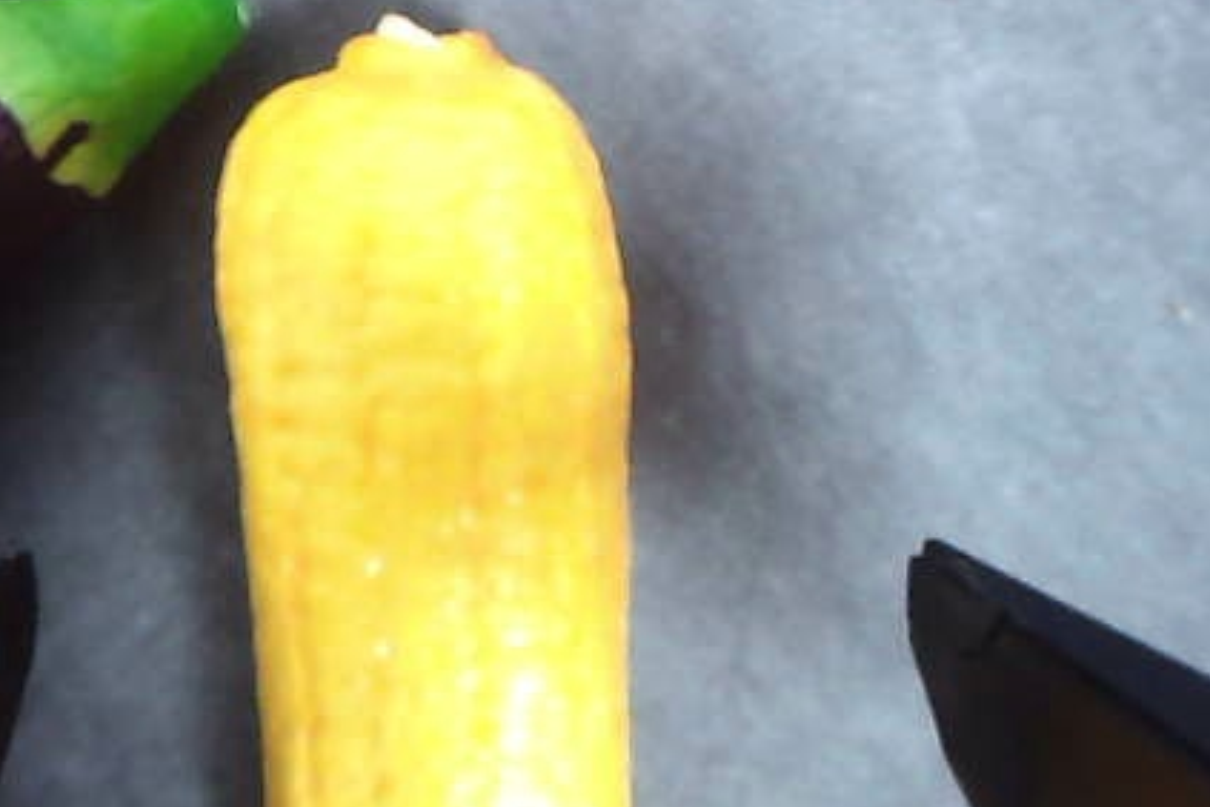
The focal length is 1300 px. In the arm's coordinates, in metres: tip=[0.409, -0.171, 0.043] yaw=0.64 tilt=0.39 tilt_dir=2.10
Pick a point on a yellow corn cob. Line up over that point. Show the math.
Yellow corn cob: pixel (433, 527)
Spot straight below the gripper: (475, 590)
Offset right in the picture: about -0.005 m
Offset up in the picture: about 0.007 m
Picture right, in the arm's axes = (cos(yaw), sin(yaw)) = (cos(0.64), sin(0.64)) = (0.802, 0.597)
Picture up, in the arm's axes = (-sin(yaw), cos(yaw)) = (-0.597, 0.802)
Move = offset right * picture right + offset up * picture up = -0.005 * (0.802, 0.597) + 0.007 * (-0.597, 0.802) = (-0.008, 0.003) m
Target = tip + move = (0.409, -0.171) + (-0.008, 0.003) = (0.401, -0.168) m
Distance to move = sqrt((-0.008)^2 + 0.003^2) = 0.009 m
Already lined up (within 0.02 m)? 0.009 < 0.02, so yes
